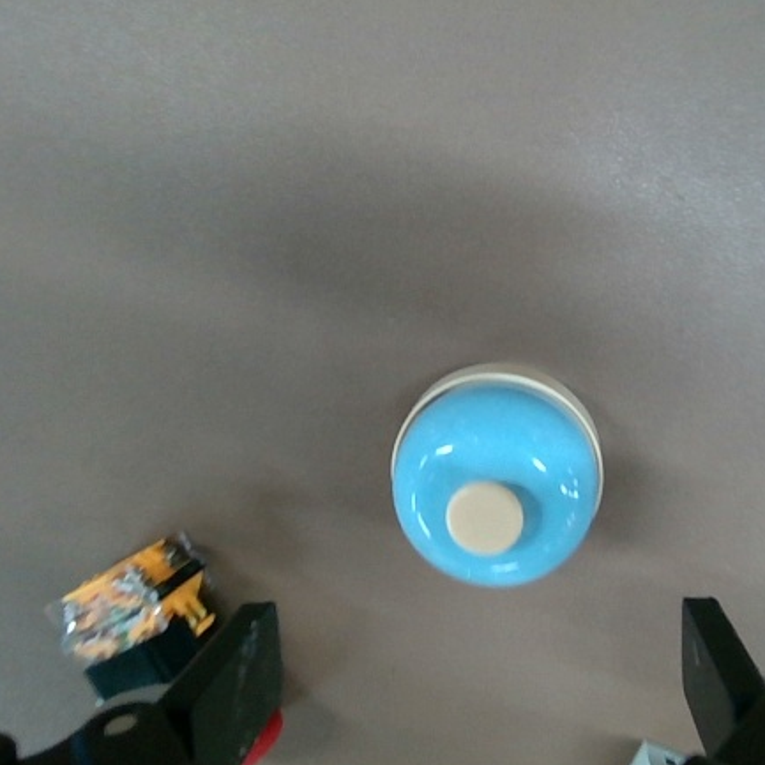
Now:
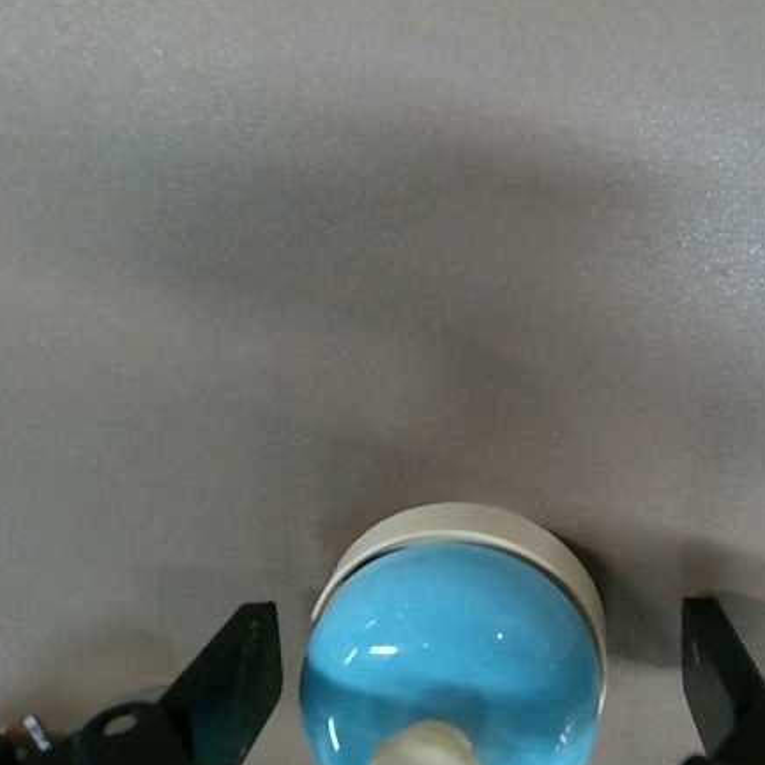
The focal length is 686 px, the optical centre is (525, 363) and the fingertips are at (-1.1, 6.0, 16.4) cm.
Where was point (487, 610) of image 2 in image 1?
[523, 421]
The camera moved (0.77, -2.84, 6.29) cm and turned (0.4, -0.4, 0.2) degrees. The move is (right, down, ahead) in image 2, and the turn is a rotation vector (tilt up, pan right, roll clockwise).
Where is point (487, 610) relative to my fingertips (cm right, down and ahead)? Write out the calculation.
In image 1: (523, 421)
Lens distortion: small
Without the rotation = (523, 421) rotated by (-0.4, 0.4, -0.2) degrees = (528, 426)
Shift in y = 426 - 610 = -184 px
Pixels from centre = 426 - 363 = 63 px
Depth = (focal length * move down - pixels from centre * move ahead) / shift = (686 * (-2.84) - 63 * 6.29) / (-184) = (-1948.24 - 396.27) / (-184) = -2344.51 / (-184) = 12.7 cm
Right of the camera = (x - centre x) * depth / focal length = (487 - 525) * 12.7 / 686 = -0.7 cm
Down from the camera = (y - centre y) * depth / focal length = (610 - 363) * 12.7 / 686 = 4.6 cm
Offset = (right, down, depth) - fingertips = (-0.7, 4.6, 12.7) - (-1.1, 6.0, 16.4) = (0.4, -1.4, -3.7) cm
Between the fingers? maybe
